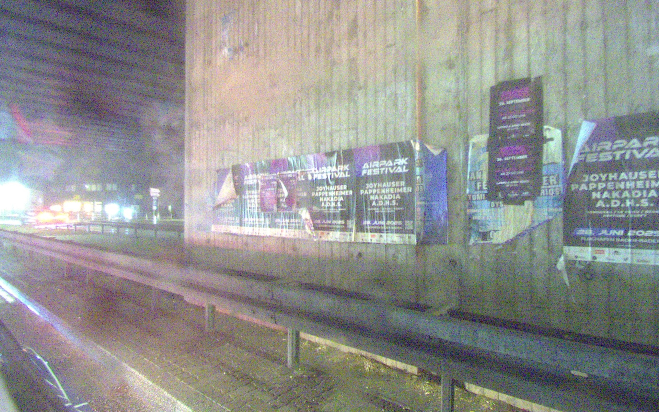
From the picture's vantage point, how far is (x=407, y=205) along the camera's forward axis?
2795mm

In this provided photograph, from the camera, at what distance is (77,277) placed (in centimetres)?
694

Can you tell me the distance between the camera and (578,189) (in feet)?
6.85

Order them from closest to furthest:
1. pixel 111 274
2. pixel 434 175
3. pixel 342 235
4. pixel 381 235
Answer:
pixel 434 175 → pixel 381 235 → pixel 342 235 → pixel 111 274

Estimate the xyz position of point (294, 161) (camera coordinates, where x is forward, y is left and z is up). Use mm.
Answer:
(3641, 320, 448)

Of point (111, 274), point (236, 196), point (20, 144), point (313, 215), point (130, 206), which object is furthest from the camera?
point (130, 206)

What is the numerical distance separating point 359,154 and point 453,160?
0.83 m

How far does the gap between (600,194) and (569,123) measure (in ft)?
1.51

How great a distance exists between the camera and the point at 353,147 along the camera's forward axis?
315 cm

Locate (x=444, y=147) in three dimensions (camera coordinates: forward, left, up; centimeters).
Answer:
(265, -93, 43)

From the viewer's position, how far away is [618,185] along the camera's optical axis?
6.47 feet

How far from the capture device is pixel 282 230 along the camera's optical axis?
3695mm

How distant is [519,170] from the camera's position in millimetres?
2276

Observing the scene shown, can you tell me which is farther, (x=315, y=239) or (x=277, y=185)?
(x=277, y=185)

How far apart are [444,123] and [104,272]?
782 cm

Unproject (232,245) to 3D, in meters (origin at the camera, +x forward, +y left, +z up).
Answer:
(4.26, 1.14, -0.49)

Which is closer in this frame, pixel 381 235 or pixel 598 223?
pixel 598 223

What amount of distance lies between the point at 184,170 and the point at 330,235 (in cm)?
283

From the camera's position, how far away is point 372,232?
9.79 ft

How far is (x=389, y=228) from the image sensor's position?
114 inches

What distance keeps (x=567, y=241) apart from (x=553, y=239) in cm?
7

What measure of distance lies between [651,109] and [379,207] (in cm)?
177
